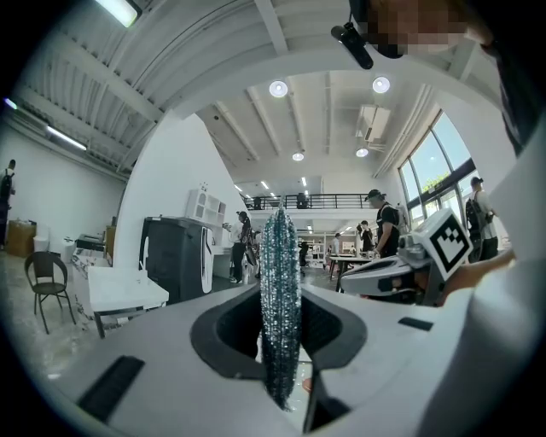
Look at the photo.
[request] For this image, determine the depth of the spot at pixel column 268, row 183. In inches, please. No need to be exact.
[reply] Roughly 278 in from the viewpoint.
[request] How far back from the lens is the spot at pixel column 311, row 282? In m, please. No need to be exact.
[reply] Roughly 3.06 m from the viewpoint.
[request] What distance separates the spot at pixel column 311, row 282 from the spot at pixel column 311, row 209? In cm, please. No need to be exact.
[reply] Just about 376 cm.
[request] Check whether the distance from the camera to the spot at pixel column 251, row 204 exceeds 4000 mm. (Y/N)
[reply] Y.
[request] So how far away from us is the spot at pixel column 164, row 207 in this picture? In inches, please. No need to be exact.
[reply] Roughly 73 in from the viewpoint.
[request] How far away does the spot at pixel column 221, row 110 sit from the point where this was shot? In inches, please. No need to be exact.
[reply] Approximately 159 in.
